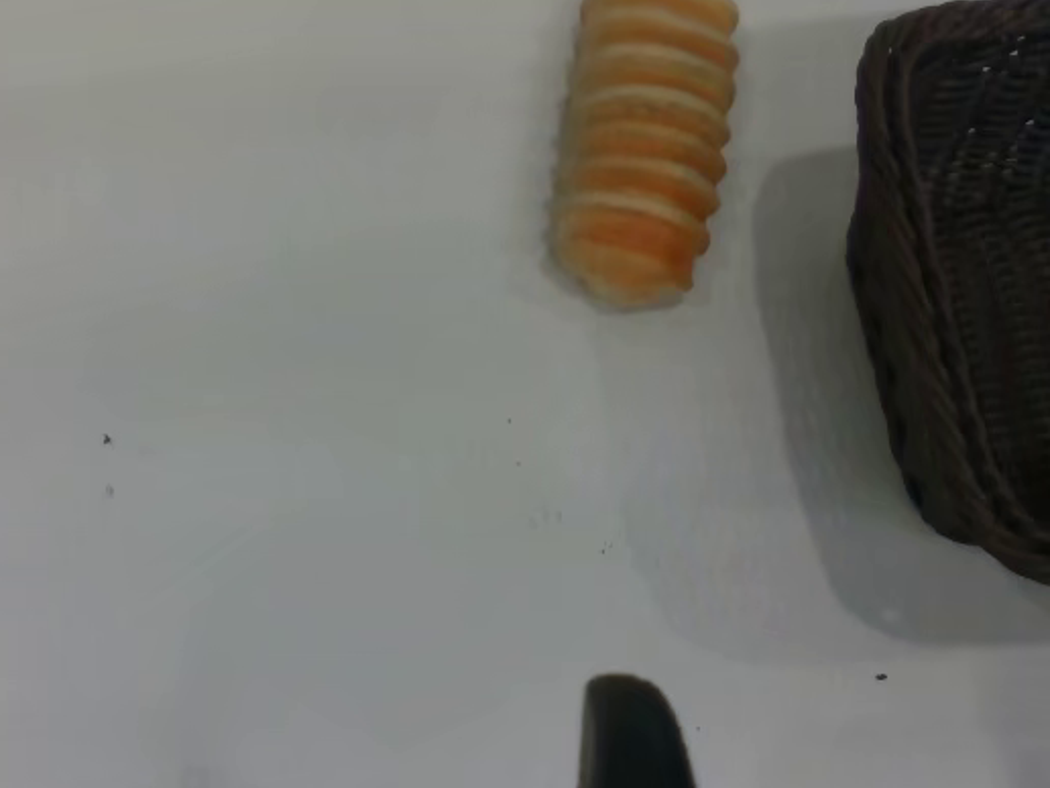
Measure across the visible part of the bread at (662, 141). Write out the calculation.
True size: about 6.4 cm
Endpoints: (560, 129), (726, 150)
Size in the image = sqrt((726 - 560)^2 + (150 - 129)^2) = 167 px
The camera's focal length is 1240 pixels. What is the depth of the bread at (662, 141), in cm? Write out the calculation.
Depth = focal length * true size / size in the image = 1240 * 6.4 / 167 = 47.5 cm
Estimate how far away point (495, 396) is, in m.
0.480
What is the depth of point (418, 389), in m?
0.480
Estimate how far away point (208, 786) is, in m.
0.437
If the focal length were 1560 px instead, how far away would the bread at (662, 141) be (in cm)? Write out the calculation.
Depth = focal length * true size / size in the image = 1560 * 6.4 / 167 = 59.8 cm
